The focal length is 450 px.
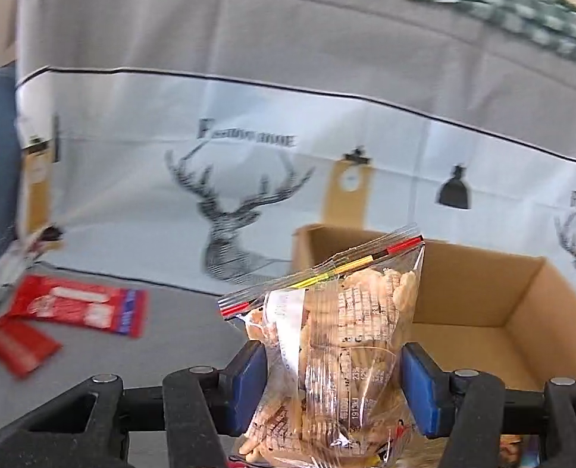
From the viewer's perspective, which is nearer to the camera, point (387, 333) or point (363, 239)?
point (387, 333)

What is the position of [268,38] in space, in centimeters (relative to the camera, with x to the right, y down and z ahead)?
(-3.0, -25.5, 54.0)

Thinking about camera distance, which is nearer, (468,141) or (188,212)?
(188,212)

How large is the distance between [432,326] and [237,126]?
34.1cm

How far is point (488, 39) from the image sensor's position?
0.57 m

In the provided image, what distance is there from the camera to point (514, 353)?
0.43 meters

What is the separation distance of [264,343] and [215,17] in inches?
19.72

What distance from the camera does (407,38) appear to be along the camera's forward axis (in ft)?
1.83

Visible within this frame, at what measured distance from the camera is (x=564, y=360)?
14.56 inches

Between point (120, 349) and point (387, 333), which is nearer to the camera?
point (387, 333)

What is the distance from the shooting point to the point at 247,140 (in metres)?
0.56

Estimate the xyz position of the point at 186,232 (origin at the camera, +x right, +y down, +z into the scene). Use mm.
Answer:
(-128, -3, 549)

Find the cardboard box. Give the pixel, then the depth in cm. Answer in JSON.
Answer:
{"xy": [473, 306], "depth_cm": 45.0}

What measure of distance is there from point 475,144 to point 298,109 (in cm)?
27.2

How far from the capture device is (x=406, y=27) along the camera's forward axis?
0.55 m

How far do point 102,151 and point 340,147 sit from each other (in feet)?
1.03

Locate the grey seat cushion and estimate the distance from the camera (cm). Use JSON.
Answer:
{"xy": [140, 358], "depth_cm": 37.7}

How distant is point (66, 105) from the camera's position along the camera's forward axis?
20.22 inches

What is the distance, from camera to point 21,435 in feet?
0.22
